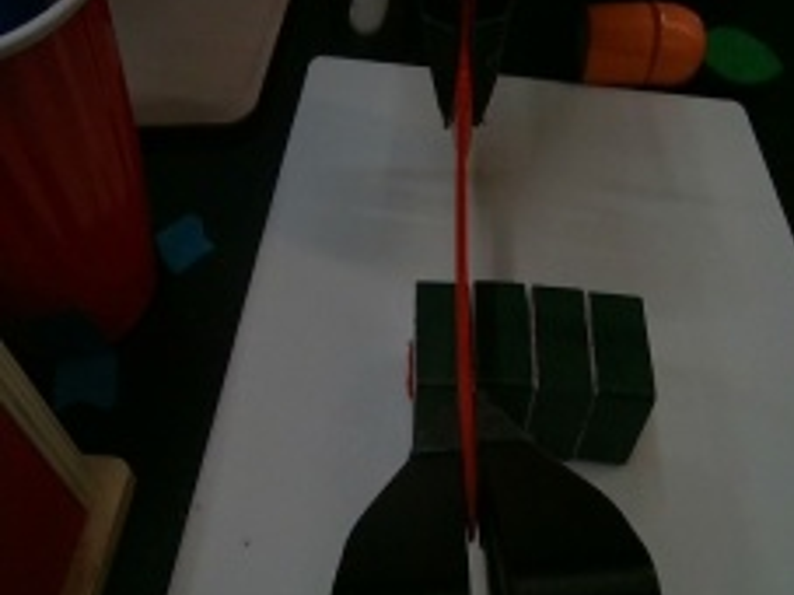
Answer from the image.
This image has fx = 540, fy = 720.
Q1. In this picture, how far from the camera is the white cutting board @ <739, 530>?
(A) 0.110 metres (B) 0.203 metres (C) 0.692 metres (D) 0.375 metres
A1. (B)

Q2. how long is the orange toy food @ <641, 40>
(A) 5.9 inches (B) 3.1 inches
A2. (B)

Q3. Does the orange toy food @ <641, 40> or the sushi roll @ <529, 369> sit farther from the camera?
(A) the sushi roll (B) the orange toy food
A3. (B)

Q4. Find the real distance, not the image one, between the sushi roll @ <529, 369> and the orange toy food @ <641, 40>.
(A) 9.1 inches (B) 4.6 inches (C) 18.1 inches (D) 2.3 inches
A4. (A)

